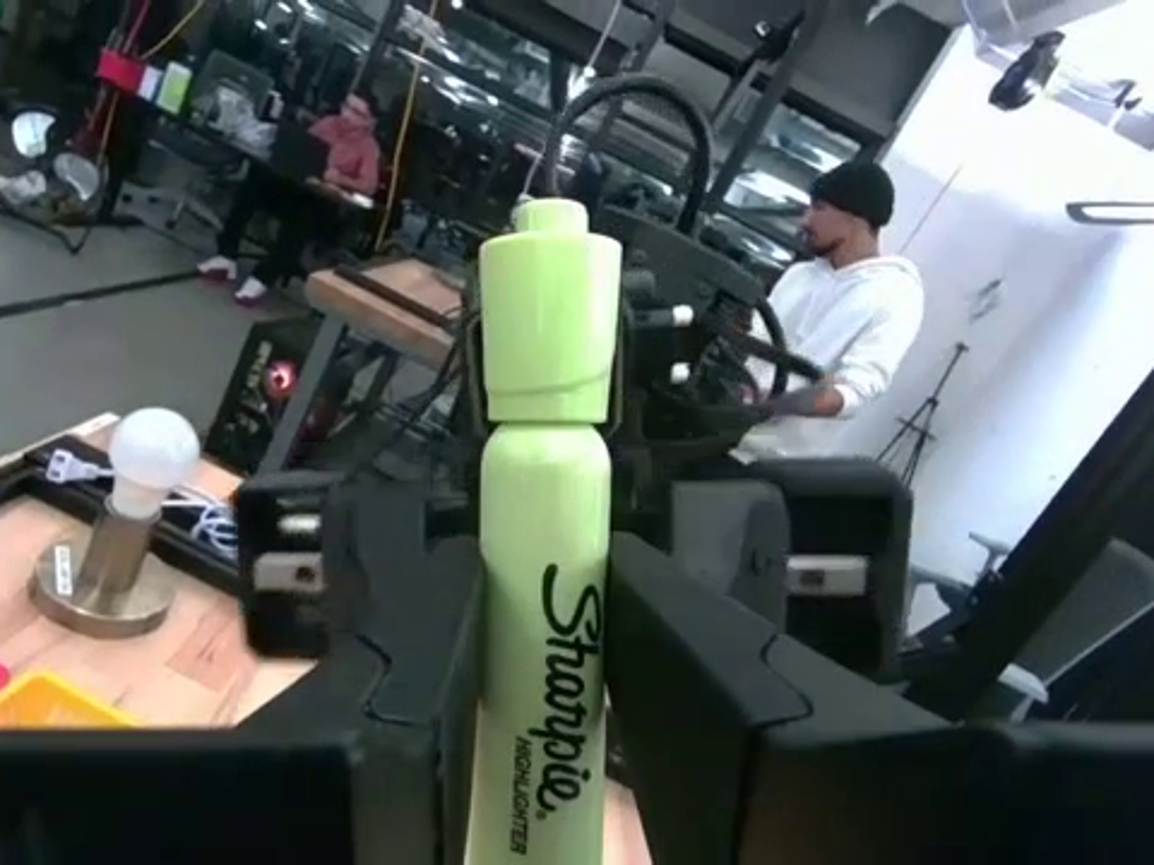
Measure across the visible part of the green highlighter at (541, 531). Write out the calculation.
Actual span ≈ 1.5 cm
Opposite edges: (481, 531), (608, 533)
Span in pixels = √((608 - 481)² + (533 - 531)²) = 127 px
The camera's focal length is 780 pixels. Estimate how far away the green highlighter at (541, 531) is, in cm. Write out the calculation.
Depth = focal length × actual span / span in pixels = 780 × 1.5 / 127 = 9.2 cm
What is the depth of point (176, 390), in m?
3.07
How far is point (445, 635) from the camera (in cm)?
7.4
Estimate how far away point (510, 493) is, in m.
0.09
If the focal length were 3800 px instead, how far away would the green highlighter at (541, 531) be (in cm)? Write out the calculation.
Depth = focal length × actual span / span in pixels = 3800 × 1.5 / 127 = 44.9 cm
